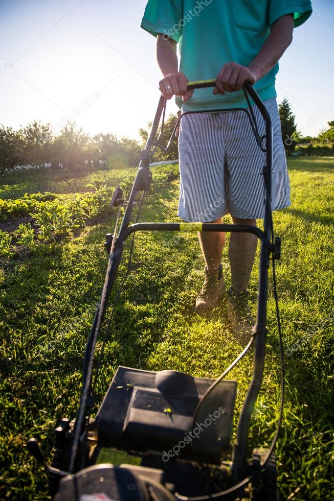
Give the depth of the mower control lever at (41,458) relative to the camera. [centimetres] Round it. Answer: ~84 cm
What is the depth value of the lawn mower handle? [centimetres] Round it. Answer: ~91 cm
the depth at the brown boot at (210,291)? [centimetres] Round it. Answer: ~163 cm
